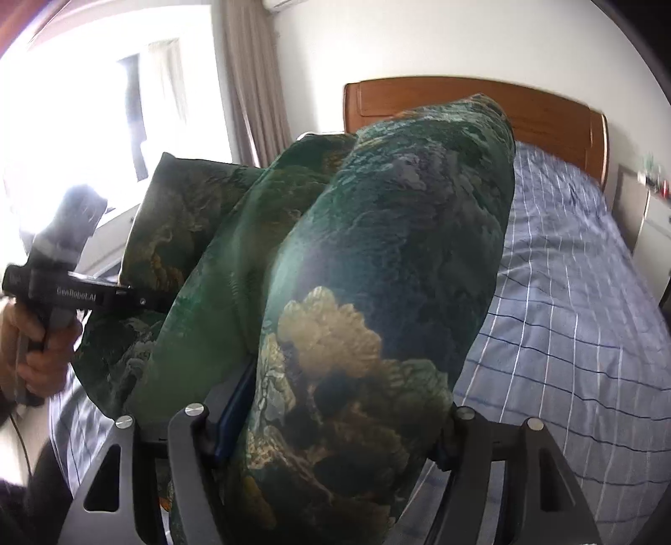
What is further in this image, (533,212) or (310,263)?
(533,212)

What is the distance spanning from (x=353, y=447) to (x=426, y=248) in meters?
0.060

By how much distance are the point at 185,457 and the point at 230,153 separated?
2361 mm

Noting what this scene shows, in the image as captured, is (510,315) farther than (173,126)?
No

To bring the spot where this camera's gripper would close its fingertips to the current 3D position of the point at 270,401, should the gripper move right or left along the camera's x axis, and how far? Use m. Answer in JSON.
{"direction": "left", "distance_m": 0.020}

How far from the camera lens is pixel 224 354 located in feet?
0.339

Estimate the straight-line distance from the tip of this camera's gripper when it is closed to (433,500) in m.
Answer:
0.163

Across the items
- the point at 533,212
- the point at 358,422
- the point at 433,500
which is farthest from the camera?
the point at 533,212

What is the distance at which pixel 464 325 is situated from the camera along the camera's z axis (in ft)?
0.236

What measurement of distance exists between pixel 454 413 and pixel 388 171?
0.279 ft

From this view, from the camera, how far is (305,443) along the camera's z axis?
63 mm

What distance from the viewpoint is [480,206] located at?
80 millimetres

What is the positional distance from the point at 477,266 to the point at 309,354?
0.061 metres

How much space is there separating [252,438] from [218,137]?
2.489 metres

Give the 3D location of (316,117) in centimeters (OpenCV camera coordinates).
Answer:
(-13.2, -149.9, 186.6)

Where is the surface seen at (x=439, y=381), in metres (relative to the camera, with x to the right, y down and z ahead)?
(0.031, 0.026, 0.066)

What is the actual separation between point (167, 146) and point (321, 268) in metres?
2.926

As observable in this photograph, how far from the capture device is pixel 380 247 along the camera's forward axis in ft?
0.235

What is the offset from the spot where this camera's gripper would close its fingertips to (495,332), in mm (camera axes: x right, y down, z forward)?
(219, 20, 165)

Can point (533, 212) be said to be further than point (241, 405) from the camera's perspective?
Yes

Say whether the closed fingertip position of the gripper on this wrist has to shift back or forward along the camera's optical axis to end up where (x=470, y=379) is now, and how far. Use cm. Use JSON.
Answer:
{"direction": "forward", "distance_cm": 10.7}

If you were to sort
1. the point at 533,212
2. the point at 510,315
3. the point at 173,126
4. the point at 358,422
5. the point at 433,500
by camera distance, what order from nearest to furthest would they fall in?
the point at 358,422 < the point at 433,500 < the point at 510,315 < the point at 533,212 < the point at 173,126

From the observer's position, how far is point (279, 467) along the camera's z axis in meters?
0.063

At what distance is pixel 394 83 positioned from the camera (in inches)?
48.78

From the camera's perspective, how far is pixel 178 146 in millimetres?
2018

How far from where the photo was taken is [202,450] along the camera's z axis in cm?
6.1

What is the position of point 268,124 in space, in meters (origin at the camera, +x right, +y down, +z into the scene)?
(-0.548, -1.446, 1.861)
